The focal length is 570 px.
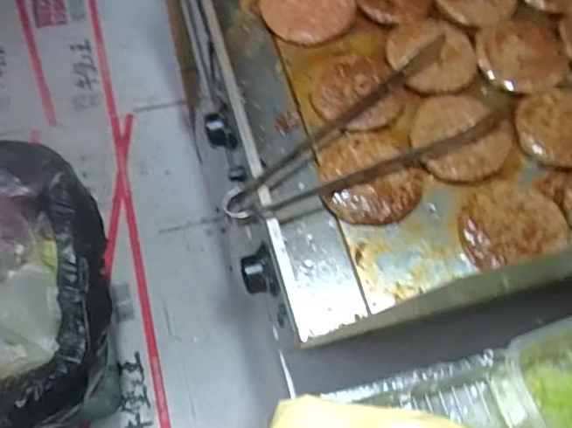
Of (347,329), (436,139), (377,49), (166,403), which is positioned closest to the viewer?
(347,329)

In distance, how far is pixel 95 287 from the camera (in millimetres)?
858

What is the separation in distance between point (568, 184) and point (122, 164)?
1.221 meters

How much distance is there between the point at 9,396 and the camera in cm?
75.6

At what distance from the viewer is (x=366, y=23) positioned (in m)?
0.618

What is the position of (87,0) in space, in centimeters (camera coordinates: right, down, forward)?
(-59.6, -64.1, 171.3)

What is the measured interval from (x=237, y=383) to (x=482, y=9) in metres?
0.987

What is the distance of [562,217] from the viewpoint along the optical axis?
52.7 cm

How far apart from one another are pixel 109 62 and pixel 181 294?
0.712 meters

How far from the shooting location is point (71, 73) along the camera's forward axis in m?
1.608

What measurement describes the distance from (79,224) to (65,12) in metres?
1.074

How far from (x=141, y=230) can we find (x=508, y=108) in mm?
1088

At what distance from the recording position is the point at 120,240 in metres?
1.454

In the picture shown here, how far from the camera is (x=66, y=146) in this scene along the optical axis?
153.8 centimetres

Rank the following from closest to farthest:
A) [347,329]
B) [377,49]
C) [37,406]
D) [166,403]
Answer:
[347,329], [377,49], [37,406], [166,403]

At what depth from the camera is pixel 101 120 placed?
156.4 cm

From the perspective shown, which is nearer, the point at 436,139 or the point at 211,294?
the point at 436,139

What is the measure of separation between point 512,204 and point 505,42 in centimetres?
19.2

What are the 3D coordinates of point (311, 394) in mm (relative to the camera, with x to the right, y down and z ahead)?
(27, 186, 590)

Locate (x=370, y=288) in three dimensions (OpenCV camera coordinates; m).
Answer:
(0.075, 0.066, 0.508)

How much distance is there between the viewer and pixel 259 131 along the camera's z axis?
1.899 ft

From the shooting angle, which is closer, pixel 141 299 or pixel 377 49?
pixel 377 49

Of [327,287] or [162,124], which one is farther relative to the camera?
[162,124]
